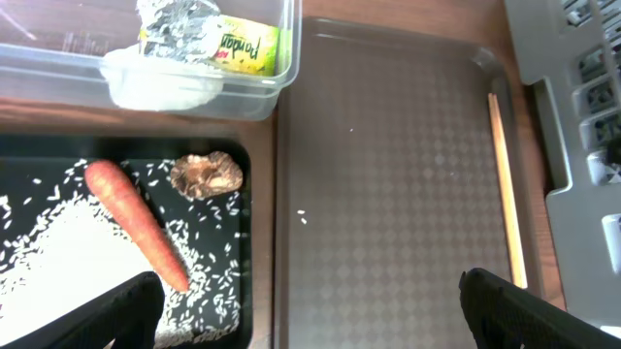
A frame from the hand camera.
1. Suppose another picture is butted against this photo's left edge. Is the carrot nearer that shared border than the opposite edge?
yes
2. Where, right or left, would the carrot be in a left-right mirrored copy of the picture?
right
